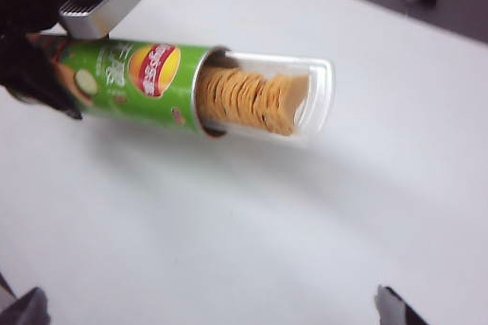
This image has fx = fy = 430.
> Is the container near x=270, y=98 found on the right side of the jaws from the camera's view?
Yep
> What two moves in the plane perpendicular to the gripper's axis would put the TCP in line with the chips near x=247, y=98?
To line the gripper up with the chips near x=247, y=98 in its own frame, it should move 0.2 centimetres right and 4.7 centimetres down.
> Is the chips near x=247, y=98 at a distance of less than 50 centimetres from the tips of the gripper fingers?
Yep
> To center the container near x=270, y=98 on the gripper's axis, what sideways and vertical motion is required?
Move the gripper 1.7 centimetres right and 4.3 centimetres down.
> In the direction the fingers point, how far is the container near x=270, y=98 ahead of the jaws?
Looks like 17.4 centimetres.
